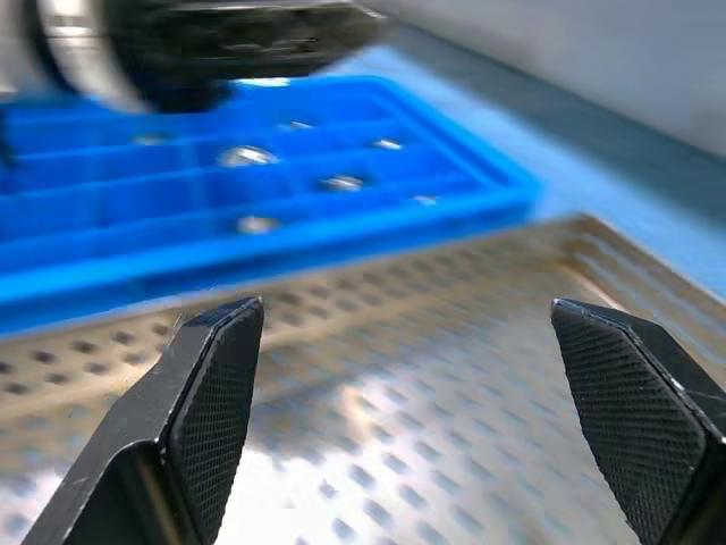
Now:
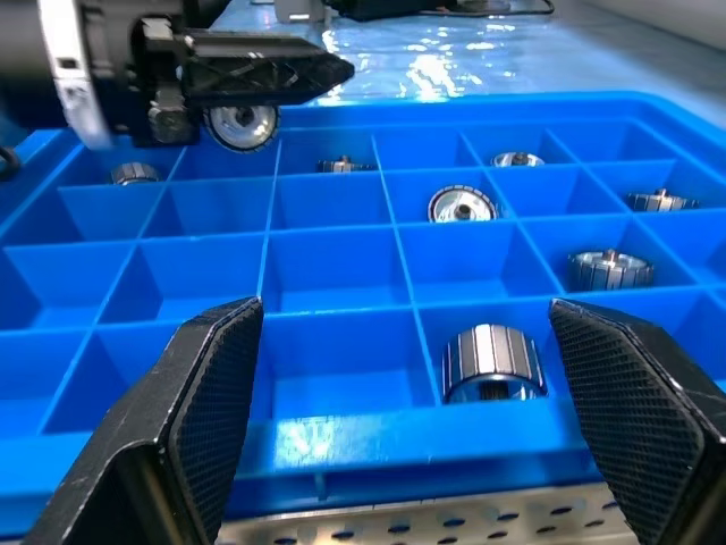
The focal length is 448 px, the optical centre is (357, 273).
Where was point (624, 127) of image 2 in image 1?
[369, 103]
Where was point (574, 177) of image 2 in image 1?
[333, 137]
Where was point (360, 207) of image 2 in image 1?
[180, 171]
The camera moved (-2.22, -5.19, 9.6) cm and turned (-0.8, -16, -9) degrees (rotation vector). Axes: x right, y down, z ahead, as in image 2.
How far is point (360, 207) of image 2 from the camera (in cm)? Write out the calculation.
Same point in image 1: (180, 171)
Lens distortion: small
Corrected for the turn = (180, 171) rotated by (0.8, 16, 9) degrees = (330, 155)
Shift in y = 155 - 207 = -52 px
Pixels from centre = 155 - 273 = -118 px
Depth = (focal length × move down - pixels from centre × move ahead) / shift = (448 × (-5.19) - (-118) × 9.6) / (-52) = (-2325.12 - (-1132.8)) / (-52) = -1192.32 / (-52) = 22.9 cm
